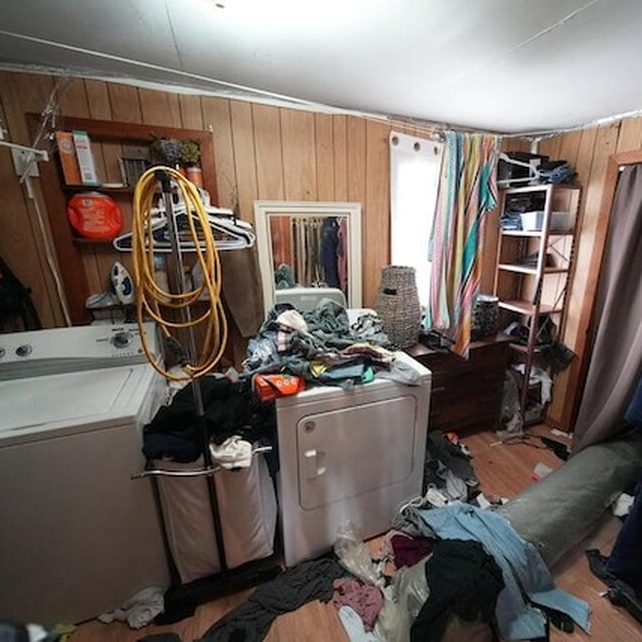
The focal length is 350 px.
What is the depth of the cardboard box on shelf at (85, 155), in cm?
165.3
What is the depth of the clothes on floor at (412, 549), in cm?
159.6
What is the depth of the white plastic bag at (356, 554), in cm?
166.5
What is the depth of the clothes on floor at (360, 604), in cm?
150.7
